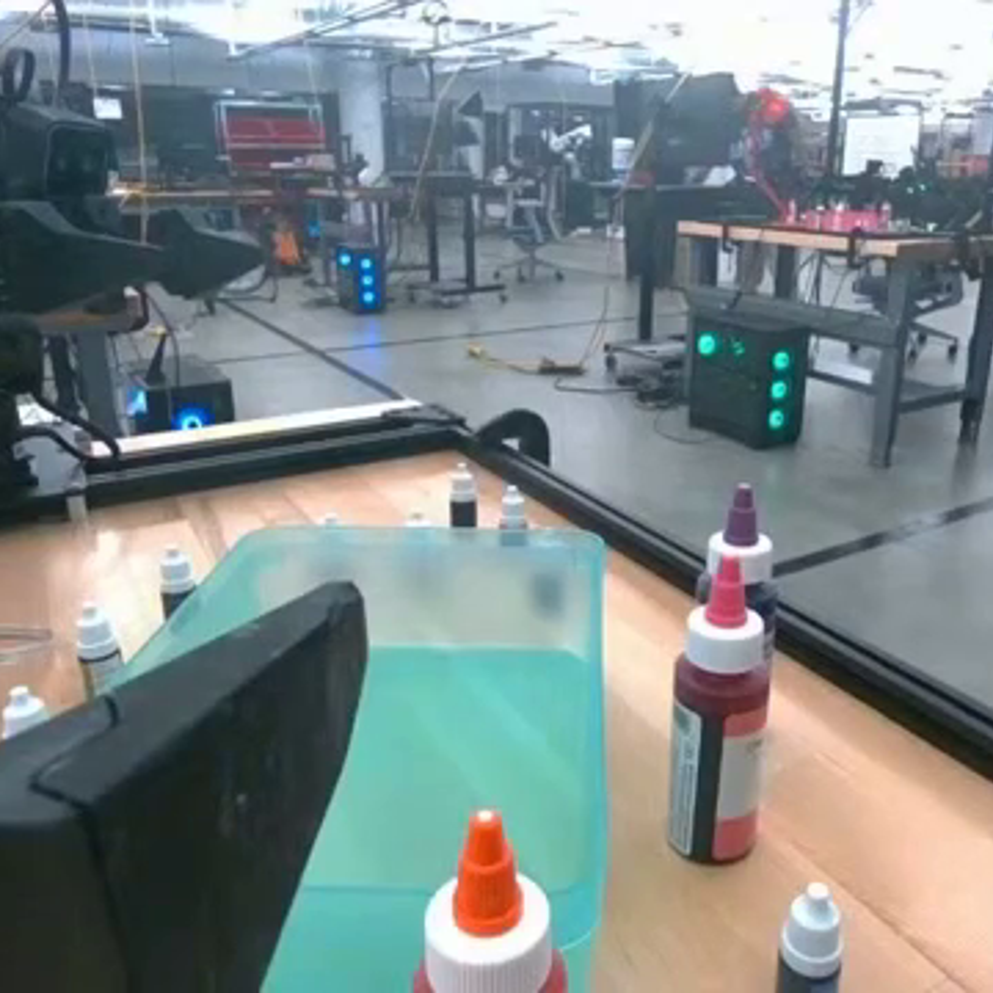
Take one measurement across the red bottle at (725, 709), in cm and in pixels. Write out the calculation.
Actual size: about 3.3 cm
Edge pixels: (674, 706), (768, 713)
Apparent size = sqrt((768 - 674)^2 + (713 - 706)^2) = 94 px
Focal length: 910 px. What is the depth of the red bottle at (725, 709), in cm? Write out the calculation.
Depth = focal length * actual size / apparent size = 910 * 3.3 / 94 = 31.9 cm
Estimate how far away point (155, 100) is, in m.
4.447
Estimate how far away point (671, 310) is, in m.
4.615
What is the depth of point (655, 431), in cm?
360.2
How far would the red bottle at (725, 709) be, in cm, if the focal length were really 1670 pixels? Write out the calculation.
Depth = focal length * actual size / apparent size = 1670 * 3.3 / 94 = 58.6 cm
